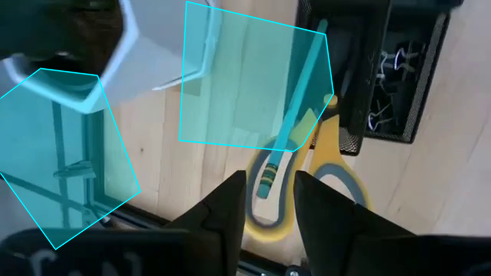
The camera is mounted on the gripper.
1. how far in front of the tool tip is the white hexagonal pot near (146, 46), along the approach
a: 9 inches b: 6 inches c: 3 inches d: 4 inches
c: 3 inches
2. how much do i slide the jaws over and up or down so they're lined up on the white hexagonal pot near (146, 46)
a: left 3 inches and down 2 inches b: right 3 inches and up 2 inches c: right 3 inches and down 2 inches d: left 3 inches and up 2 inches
d: left 3 inches and up 2 inches
